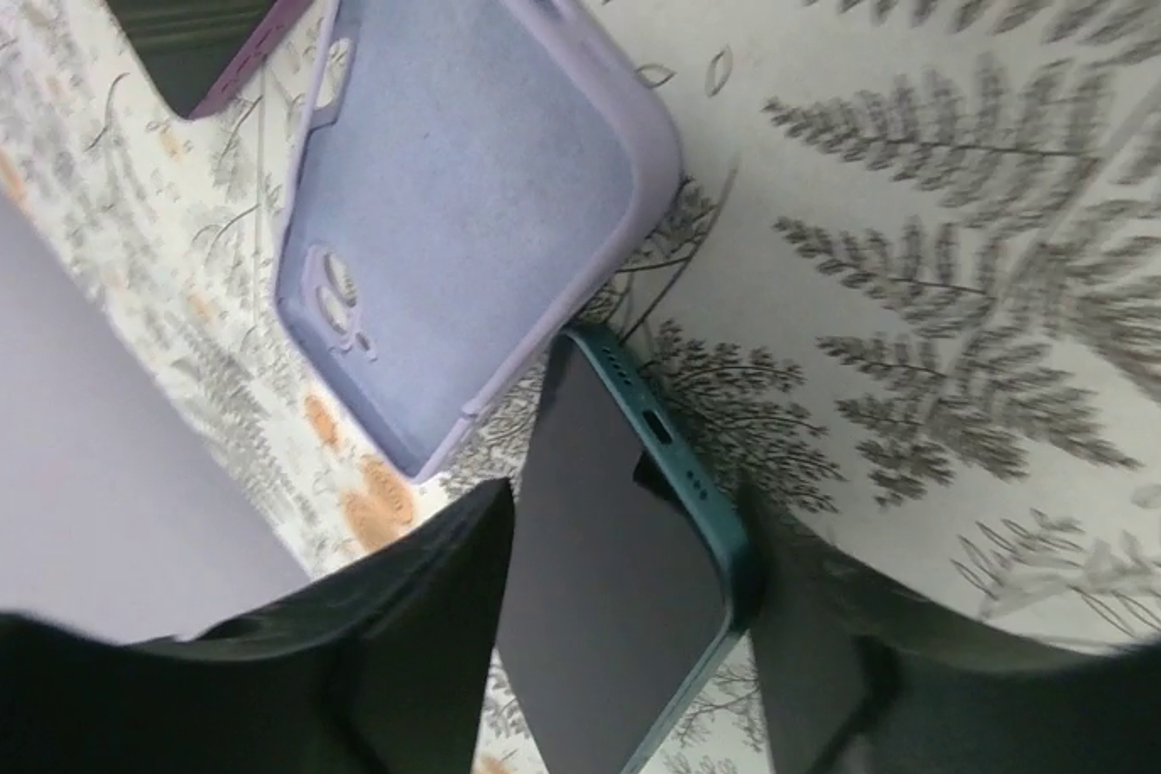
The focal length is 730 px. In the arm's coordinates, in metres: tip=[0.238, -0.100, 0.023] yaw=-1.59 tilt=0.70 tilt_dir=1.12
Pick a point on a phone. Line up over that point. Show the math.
Phone: pixel (631, 592)
Where the gripper would land: (616, 504)
Offset right in the image ≈ 0.008 m
Offset up in the image ≈ -0.014 m
Image right, in the arm's axes = (cos(yaw), sin(yaw)) = (cos(-1.59), sin(-1.59)) = (-0.019, -1.000)
Image up, in the arm's axes = (-sin(yaw), cos(yaw)) = (1.000, -0.019)
Move = offset right * image right + offset up * image up = 0.008 * (-0.019, -1.000) + (-0.014) * (1.000, -0.019) = (-0.014, -0.008) m
New position = tip + move = (0.238, -0.100) + (-0.014, -0.008) = (0.224, -0.108) m
Distance to move = sqrt((-0.014)^2 + (-0.008)^2) = 0.016 m
Lined up already (within 0.02 m)? 0.016 < 0.02, so yes
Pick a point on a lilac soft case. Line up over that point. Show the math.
Lilac soft case: pixel (487, 173)
Where the gripper would land: (616, 504)
Offset right in the image ≈ -0.047 m
Offset up in the image ≈ 0.056 m
Image right, in the arm's axes = (cos(yaw), sin(yaw)) = (cos(-1.59), sin(-1.59)) = (-0.019, -1.000)
Image up, in the arm's axes = (-sin(yaw), cos(yaw)) = (1.000, -0.019)
Move = offset right * image right + offset up * image up = -0.047 * (-0.019, -1.000) + 0.056 * (1.000, -0.019) = (0.057, 0.046) m
New position = tip + move = (0.238, -0.100) + (0.057, 0.046) = (0.295, -0.054) m
Distance to move = sqrt(0.057^2 + 0.046^2) = 0.073 m
Lined up already (within 0.02 m)? 0.073 >= 0.02, so no
